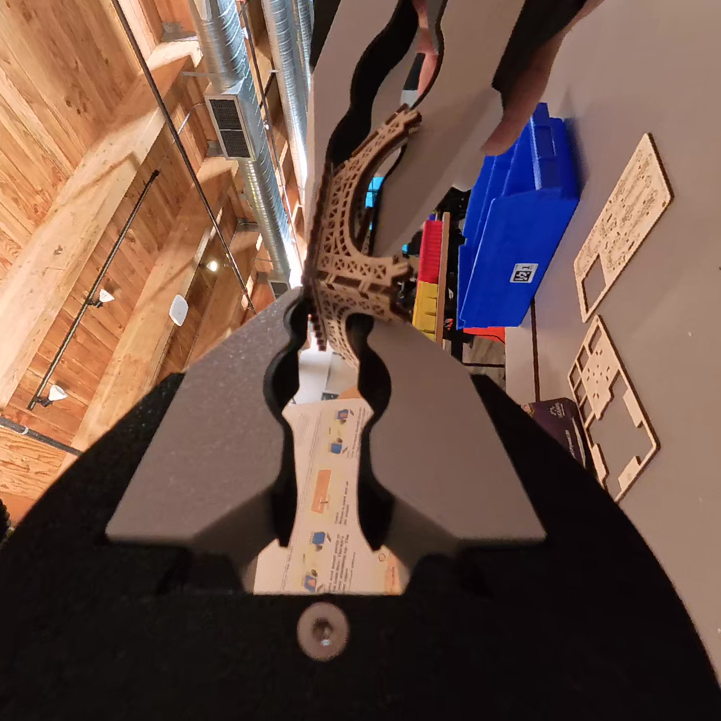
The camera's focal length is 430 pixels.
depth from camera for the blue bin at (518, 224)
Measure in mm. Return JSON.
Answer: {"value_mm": 563}
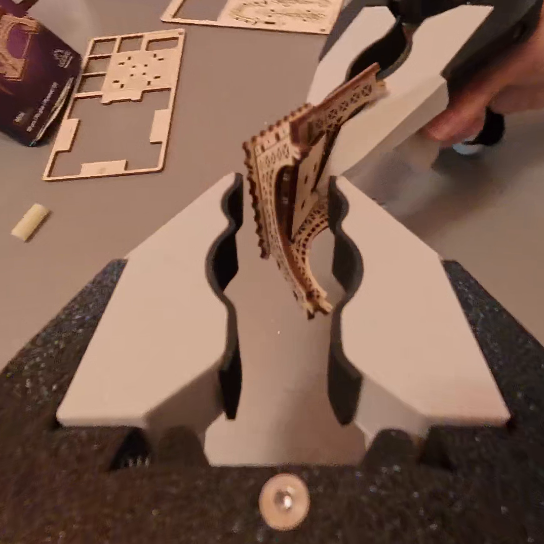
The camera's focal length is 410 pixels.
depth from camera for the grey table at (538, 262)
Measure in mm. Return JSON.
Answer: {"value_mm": 223}
